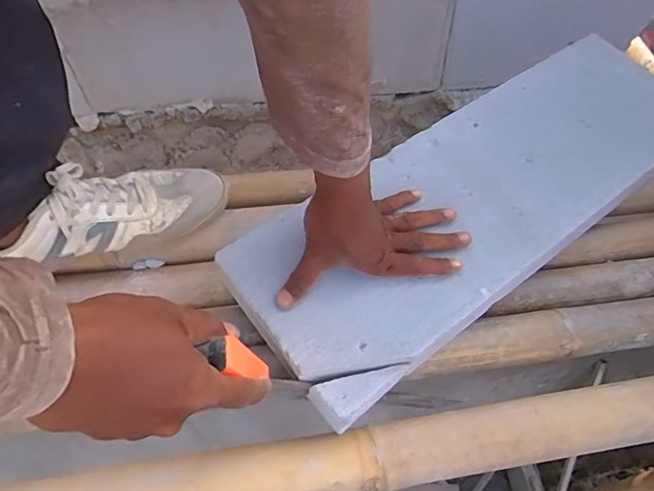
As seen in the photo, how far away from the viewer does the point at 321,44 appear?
308 mm

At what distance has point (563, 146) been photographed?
1.859ft

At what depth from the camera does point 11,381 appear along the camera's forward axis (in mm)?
236

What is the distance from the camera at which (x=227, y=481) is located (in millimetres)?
457

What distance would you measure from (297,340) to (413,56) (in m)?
0.588

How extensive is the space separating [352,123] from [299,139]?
4.5cm

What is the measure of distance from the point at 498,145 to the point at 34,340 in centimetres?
49.1

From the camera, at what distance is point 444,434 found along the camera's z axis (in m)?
0.475

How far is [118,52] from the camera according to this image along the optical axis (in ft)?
2.534

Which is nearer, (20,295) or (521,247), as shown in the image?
(20,295)

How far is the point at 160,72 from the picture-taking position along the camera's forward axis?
2.647ft

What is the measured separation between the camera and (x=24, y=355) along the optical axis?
0.237 metres

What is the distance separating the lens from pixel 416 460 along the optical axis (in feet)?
1.524

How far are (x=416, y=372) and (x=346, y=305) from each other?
124 millimetres

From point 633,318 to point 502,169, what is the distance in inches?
8.82

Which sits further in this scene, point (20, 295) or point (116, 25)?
point (116, 25)

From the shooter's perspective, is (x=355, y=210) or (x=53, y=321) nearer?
(x=53, y=321)

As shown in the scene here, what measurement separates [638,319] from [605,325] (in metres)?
0.042

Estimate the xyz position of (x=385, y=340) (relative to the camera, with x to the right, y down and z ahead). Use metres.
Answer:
(0.054, 0.088, 0.452)

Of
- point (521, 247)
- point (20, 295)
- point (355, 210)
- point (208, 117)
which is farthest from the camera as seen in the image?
point (208, 117)

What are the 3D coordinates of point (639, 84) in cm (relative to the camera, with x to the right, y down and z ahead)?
(39.4, -20.3, 59.5)

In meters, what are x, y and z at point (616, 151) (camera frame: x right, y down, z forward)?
(0.347, -0.113, 0.569)

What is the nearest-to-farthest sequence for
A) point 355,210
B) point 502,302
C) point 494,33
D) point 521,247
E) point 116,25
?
point 355,210 → point 521,247 → point 502,302 → point 116,25 → point 494,33
